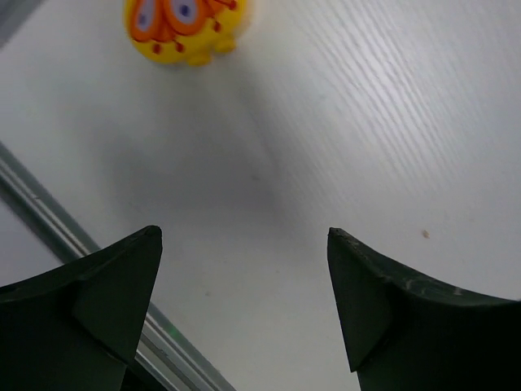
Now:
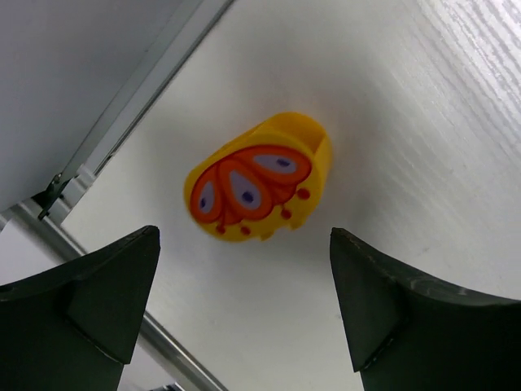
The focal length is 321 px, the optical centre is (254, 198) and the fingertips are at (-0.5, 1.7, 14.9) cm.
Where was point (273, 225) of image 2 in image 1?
[205, 38]
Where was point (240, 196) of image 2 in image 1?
[177, 9]
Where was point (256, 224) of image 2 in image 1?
[189, 39]
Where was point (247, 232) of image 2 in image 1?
[181, 49]
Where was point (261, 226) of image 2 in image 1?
[194, 40]
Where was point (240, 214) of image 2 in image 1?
[175, 29]
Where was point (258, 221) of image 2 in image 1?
[191, 36]
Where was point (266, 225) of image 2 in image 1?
[198, 39]
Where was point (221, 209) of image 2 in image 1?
[157, 25]
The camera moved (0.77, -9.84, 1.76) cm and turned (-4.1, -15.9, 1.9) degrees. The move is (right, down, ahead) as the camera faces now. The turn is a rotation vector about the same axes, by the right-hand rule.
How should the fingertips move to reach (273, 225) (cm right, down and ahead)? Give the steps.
Match in image 1: (205, 38)
Lens distortion: small
Without the rotation = (205, 38) rotated by (4.1, 15.9, -1.9) degrees = (289, 10)
Shift in y = 10 − 225 = -215 px
Pixels from centre = 10 − 198 = -188 px
Depth = (focal length × move down − pixels from centre × move ahead) / shift = (321 × (-9.84) − (-188) × 1.76) / (-215) = (-3158.64 − (-330.88)) / (-215) = -2827.76 / (-215) = 13.2 cm
Right of the camera = (x − centre x) × depth / focal length = (273 − 254) × 13.2 / 321 = 0.8 cm
Down from the camera = (y − centre y) × depth / focal length = (225 − 198) × 13.2 / 321 = 1.1 cm
Offset = (right, down, depth) − fingertips = (0.8, 1.1, 13.2) − (-0.5, 1.7, 14.9) = (1.3, -0.6, -1.7) cm
Between the fingers? maybe
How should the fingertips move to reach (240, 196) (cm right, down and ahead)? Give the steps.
Match in image 1: (177, 9)
Lens distortion: small
Without the rotation = (177, 9) rotated by (4.1, 15.9, -1.9) degrees = (259, -16)
Shift in y = -16 − 196 = -212 px
Pixels from centre = -16 − 198 = -214 px
Depth = (focal length × move down − pixels from centre × move ahead) / shift = (321 × (-9.84) − (-214) × 1.76) / (-212) = (-3158.64 − (-376.64)) / (-212) = -2782 / (-212) = 13.1 cm
Right of the camera = (x − centre x) × depth / focal length = (240 − 254) × 13.1 / 321 = -0.6 cm
Down from the camera = (y − centre y) × depth / focal length = (196 − 198) × 13.1 / 321 = -0.1 cm
Offset = (right, down, depth) − fingertips = (-0.6, -0.1, 13.1) − (-0.5, 1.7, 14.9) = (-0.1, -1.8, -1.8) cm
Between the fingers? no
